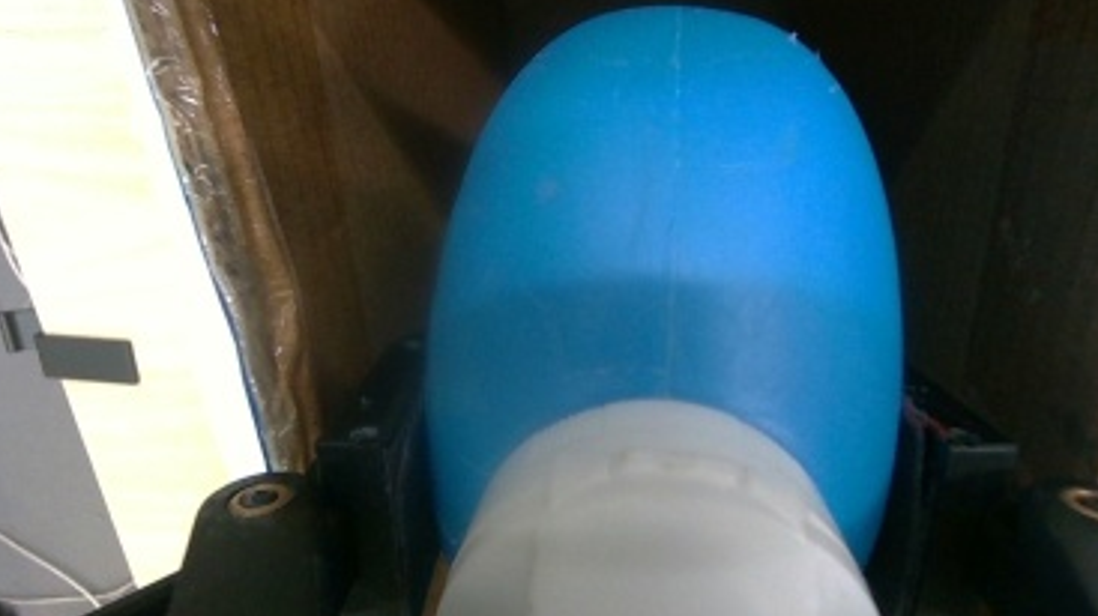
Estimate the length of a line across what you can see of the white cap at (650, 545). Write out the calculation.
True size ~ 3.4 cm
Edges: (465, 545), (845, 545)
Apparent size = 845 - 465 = 380 px
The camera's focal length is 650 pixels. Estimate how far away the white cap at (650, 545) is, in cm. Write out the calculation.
Depth = focal length * true size / apparent size = 650 * 3.4 / 380 = 5.8 cm
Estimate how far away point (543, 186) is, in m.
0.07
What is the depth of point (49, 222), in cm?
28.3
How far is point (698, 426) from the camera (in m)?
0.07
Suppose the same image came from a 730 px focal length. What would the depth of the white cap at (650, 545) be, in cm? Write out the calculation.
Depth = focal length * true size / apparent size = 730 * 3.4 / 380 = 6.5 cm
